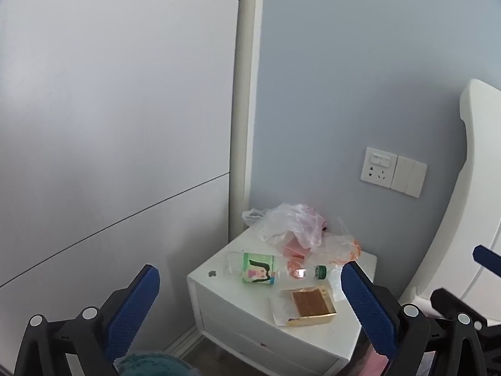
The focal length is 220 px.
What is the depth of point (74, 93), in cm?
24.0
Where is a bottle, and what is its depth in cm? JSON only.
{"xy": [262, 268], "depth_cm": 45.6}
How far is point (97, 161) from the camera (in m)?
0.33
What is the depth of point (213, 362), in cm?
74.3
